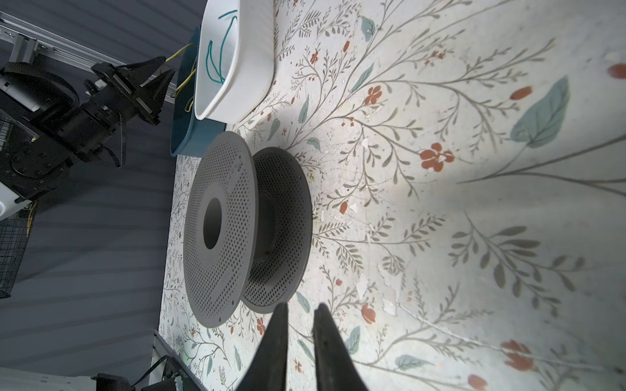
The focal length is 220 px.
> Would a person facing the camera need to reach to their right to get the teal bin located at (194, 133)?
yes
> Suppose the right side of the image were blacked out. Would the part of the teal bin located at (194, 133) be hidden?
no
